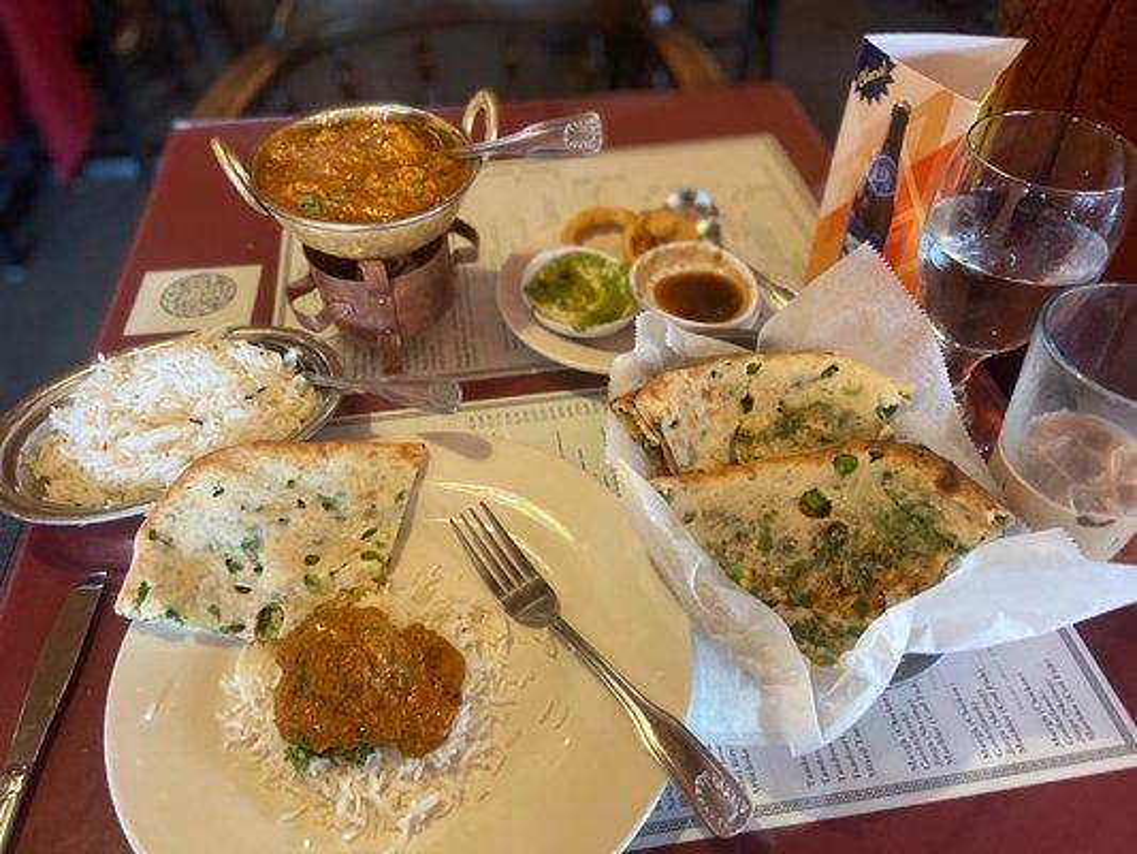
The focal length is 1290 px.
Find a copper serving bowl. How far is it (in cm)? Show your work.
Location: (370, 231)
Edge pixels: (254, 210), (495, 137)
Size in pixels = sqrt((495 - 254)**2 + (210 - 137)**2) = 252 px
True size ~ 12.1 cm
Distance = focal length * true size / size in pixels = 1290 * 12.1 / 252 = 61.9 cm
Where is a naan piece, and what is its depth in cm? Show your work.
Location: (837, 532)
Edge pixels: (692, 532), (1007, 519)
Size in pixels = sqrt((1007 - 692)**2 + (532 - 519)**2) = 315 px
True size ~ 13.0 cm
Distance = focal length * true size / size in pixels = 1290 * 13.0 / 315 = 53.2 cm
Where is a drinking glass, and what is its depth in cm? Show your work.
Location: (1018, 227)
Edge pixels: (943, 355), (1086, 120)
Size in pixels = sqrt((1086 - 943)**2 + (355 - 120)**2) = 275 px
True size ~ 12.4 cm
Distance = focal length * true size / size in pixels = 1290 * 12.4 / 275 = 58.2 cm
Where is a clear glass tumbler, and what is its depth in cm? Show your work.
Location: (1076, 421)
Edge pixels: (1086, 287), (1086, 556)
Size in pixels = 556 - 287 = 269 px
True size ~ 11.4 cm
Distance = focal length * true size / size in pixels = 1290 * 11.4 / 269 = 54.7 cm
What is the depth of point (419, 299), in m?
0.668
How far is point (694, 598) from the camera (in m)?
0.521
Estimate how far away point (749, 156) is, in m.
0.845
